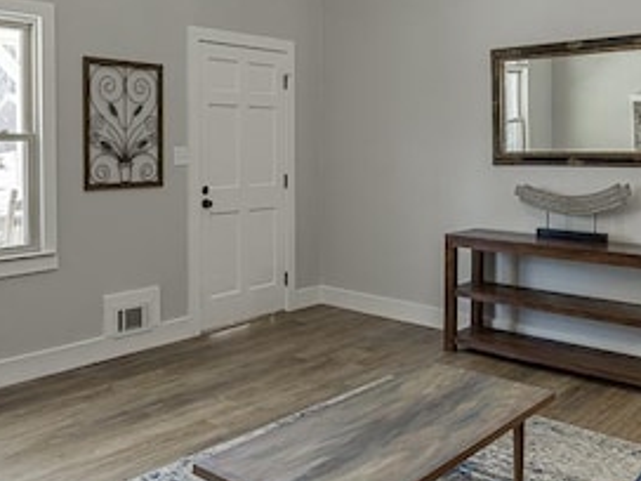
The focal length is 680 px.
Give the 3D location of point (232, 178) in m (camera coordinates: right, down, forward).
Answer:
(-0.67, -0.47, 5.00)

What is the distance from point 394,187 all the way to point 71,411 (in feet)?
9.52

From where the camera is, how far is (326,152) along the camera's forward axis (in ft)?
18.8

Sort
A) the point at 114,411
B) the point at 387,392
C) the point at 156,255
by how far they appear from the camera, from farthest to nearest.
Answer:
the point at 156,255 > the point at 114,411 > the point at 387,392

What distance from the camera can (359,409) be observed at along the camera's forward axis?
8.26 ft

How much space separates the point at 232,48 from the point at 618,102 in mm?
2540

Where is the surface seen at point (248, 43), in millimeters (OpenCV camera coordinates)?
(-544, -1477, 4946)

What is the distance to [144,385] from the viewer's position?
12.6 feet

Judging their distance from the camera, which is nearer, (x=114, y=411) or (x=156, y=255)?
(x=114, y=411)

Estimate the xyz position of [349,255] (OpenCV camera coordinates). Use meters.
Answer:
(0.21, 0.10, 5.68)

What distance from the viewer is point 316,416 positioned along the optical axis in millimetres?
2464

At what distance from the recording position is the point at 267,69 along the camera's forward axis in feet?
16.9

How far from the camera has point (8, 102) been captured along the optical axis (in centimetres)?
365

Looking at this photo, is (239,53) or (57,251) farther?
(239,53)

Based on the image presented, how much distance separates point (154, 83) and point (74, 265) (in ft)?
4.18

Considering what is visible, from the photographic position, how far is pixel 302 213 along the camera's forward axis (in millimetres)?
5675

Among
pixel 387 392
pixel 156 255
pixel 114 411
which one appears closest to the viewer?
pixel 387 392

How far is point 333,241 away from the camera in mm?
5767

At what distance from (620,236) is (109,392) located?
3146mm

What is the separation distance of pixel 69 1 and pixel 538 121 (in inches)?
120

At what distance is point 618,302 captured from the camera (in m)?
4.41

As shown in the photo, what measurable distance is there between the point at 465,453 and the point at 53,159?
275 cm

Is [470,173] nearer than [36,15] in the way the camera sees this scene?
No
